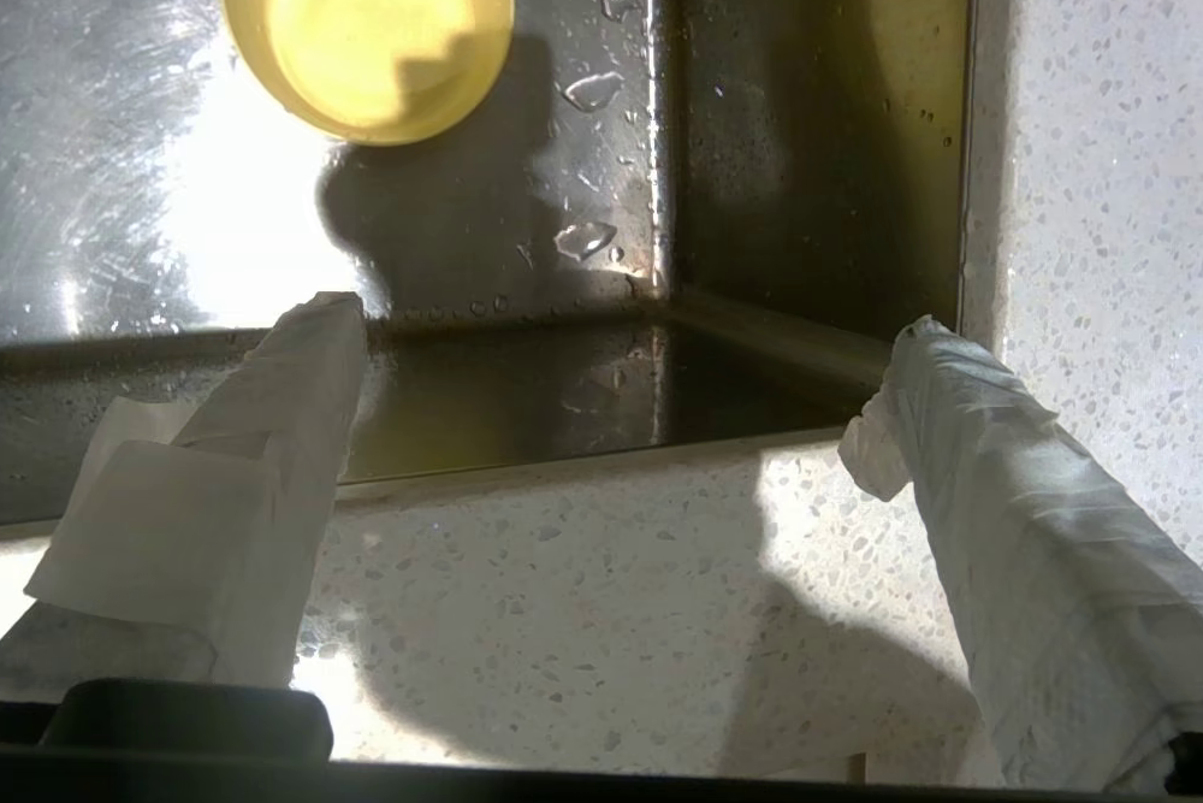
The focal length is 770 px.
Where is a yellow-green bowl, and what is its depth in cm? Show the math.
Position in the image: (366, 34)
Edge pixels: (235, 45), (509, 45)
Span in pixels = 509 − 235 = 274 px
Real span ≈ 12.5 cm
Depth = focal length × real span ÷ span in pixels = 770 × 12.5 ÷ 274 = 35.1 cm
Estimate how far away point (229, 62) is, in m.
0.361
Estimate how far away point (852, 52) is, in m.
0.267
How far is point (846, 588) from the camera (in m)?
0.223
